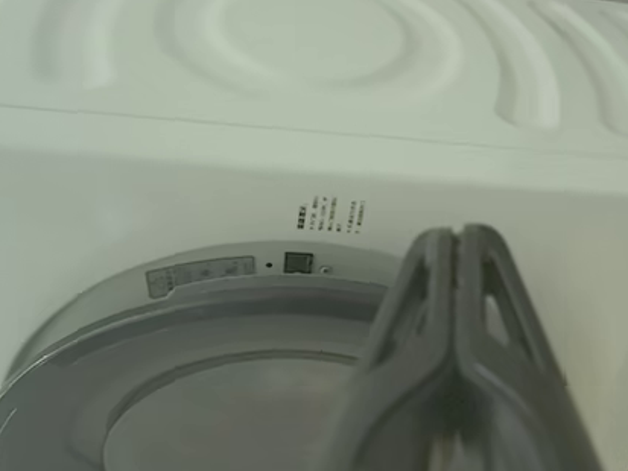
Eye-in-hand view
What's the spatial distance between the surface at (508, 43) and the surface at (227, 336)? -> 35.6 centimeters
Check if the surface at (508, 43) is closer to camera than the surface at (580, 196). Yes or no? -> No
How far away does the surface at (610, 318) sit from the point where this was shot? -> 59.1 centimeters
